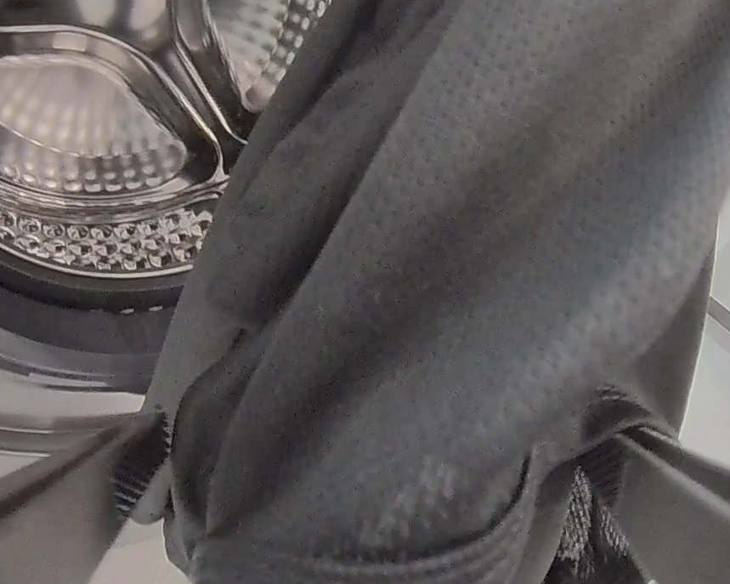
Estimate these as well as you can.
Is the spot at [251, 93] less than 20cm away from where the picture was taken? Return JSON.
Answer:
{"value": false}
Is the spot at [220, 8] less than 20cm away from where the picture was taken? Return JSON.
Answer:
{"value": false}
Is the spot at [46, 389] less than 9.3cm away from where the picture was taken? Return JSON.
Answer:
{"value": false}
